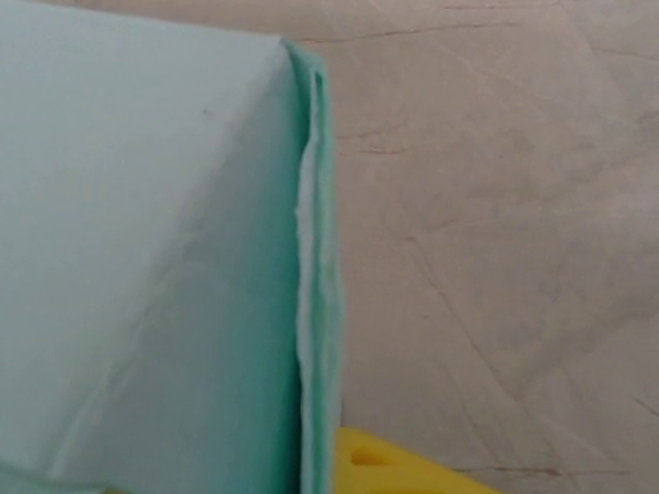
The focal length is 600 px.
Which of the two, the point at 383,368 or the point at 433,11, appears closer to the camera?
the point at 383,368

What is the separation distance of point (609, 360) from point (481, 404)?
2.8 cm

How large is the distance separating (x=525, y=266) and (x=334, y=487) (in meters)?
0.09

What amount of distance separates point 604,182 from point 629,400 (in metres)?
0.05

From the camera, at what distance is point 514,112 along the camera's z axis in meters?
0.15

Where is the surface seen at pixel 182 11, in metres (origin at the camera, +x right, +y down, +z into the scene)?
(-0.046, -0.073, 0.182)

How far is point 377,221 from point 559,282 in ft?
0.14

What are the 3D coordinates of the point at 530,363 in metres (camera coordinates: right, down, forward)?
(0.043, 0.025, 0.133)

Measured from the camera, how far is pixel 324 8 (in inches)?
6.78

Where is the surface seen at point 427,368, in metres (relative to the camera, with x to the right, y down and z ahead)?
(0.022, 0.027, 0.136)

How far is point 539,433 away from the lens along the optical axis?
128mm

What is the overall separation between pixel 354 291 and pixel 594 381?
0.179 ft

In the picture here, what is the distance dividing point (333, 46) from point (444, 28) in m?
0.03

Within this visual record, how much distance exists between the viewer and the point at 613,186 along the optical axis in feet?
0.47

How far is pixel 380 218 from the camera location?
149mm

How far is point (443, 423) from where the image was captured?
0.13 metres

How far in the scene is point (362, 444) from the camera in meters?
0.08

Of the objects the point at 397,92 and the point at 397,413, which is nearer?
the point at 397,413

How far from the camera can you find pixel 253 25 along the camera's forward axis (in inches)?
6.90

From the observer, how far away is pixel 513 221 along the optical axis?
143 millimetres

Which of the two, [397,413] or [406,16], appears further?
[406,16]
